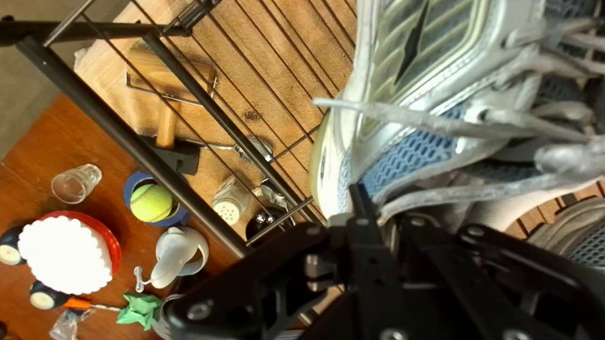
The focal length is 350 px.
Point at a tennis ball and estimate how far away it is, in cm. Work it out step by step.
Position in the image: (150, 199)
Edge pixels: (151, 184), (151, 222)
Size in the image = 222 - 184 = 38 px
Physical size ≈ 6.1 cm
Depth = focal length · physical size / size in the image = 350 · 6.1 / 38 = 56.2 cm
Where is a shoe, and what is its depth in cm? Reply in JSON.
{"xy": [459, 103], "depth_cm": 12.7}
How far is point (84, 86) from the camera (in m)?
0.224
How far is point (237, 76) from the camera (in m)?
0.520
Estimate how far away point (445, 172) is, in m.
0.132
